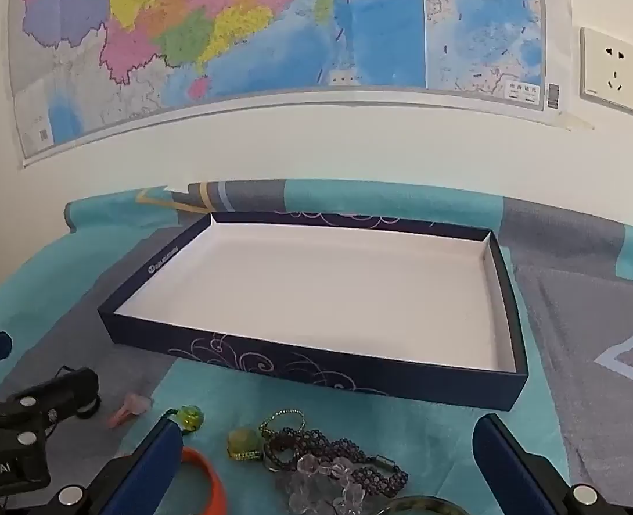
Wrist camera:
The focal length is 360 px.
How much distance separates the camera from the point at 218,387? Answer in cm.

Depth: 20.6 cm.

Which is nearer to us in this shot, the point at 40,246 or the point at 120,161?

The point at 120,161 is closest.

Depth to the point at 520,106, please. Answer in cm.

It's 32.2 cm away.

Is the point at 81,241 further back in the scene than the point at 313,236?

yep

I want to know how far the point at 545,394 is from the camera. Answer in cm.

Looks like 17.5 cm.

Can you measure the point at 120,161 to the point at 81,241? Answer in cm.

My estimate is 13.8 cm.

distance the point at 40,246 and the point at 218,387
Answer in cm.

Looks like 75.7 cm.

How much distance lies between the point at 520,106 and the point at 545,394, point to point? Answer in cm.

Approximately 30.4 cm.

